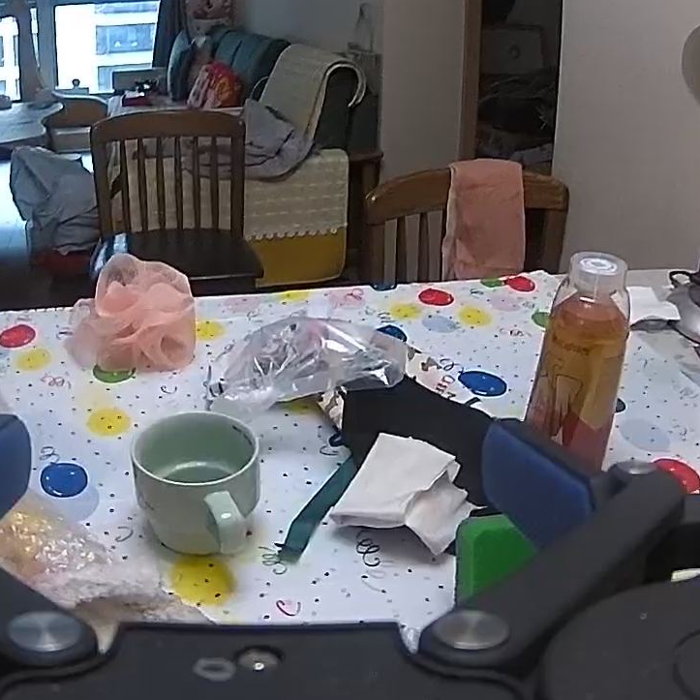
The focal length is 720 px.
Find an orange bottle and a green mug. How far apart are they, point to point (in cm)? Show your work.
Orange bottle: pixel (574, 397), depth ≈ 48.1 cm
Green mug: pixel (192, 463), depth ≈ 51.0 cm
Offset in the image plane ≈ 28.1 cm
Depth offset = 51.0 - 48.1 = 2.9 cm
Total distance = sqrt(offset in the image plane^2 + depth offset^2) = sqrt(28.1^2 + 2.9^2) = 28.2 cm
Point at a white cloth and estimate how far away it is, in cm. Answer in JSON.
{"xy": [402, 484], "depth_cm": 48.3}
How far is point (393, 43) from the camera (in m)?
2.269
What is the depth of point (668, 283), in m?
0.884
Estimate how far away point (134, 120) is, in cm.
200.2
